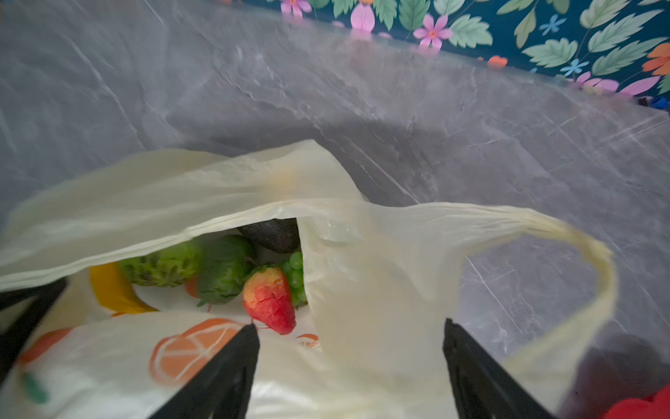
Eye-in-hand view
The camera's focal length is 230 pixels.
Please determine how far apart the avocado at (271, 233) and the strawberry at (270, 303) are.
69 mm or so.
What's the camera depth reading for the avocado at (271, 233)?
Close to 263 mm.
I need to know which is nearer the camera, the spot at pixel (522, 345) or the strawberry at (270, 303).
The strawberry at (270, 303), it seems.
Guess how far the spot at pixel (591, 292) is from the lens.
Looks like 325 mm.
